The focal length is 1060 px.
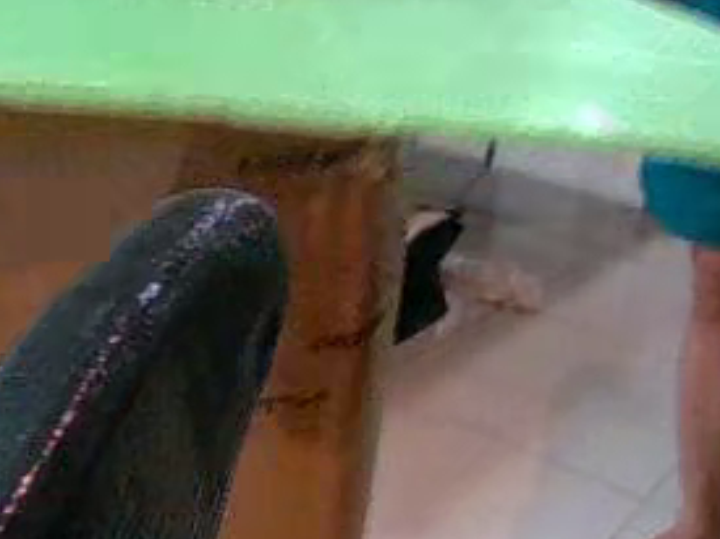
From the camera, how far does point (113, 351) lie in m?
0.075

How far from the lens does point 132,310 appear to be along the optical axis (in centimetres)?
7.9

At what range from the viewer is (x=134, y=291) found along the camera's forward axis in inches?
3.23

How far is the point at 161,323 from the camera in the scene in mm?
79

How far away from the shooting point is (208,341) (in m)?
0.084

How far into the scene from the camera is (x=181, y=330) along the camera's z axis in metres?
0.081
